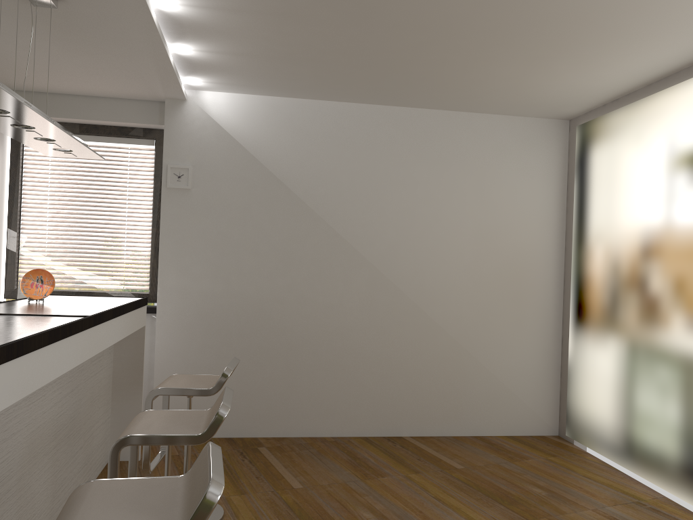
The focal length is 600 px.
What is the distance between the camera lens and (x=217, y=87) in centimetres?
465

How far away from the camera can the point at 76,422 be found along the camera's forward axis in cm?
332

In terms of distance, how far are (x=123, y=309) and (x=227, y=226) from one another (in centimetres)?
152

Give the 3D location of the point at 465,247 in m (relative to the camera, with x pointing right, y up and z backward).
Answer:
(1.01, 0.11, -5.10)

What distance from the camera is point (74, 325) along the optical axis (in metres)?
2.47

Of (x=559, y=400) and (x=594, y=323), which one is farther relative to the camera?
(x=559, y=400)

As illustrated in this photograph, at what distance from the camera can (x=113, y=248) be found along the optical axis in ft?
16.3

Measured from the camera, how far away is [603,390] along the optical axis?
15.0 feet

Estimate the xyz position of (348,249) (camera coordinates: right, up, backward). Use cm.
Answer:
(2, 9, -494)

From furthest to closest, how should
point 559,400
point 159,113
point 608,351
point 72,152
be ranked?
1. point 559,400
2. point 159,113
3. point 608,351
4. point 72,152

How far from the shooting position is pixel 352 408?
16.2ft

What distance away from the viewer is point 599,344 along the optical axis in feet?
15.2

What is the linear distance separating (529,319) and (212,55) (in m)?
3.33

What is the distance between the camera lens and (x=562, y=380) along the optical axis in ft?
17.1

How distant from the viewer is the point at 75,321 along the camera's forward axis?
250 cm

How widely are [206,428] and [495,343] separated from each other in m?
3.36

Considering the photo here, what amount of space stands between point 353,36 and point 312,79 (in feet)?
2.96

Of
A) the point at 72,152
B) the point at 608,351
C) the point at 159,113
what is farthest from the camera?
the point at 159,113

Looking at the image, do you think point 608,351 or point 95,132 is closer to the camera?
point 608,351

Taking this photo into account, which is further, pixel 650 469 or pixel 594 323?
pixel 594 323

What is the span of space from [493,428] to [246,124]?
328 cm

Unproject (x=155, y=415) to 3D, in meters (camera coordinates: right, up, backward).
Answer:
(-0.81, -0.66, -2.56)

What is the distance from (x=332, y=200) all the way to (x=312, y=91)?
88 cm
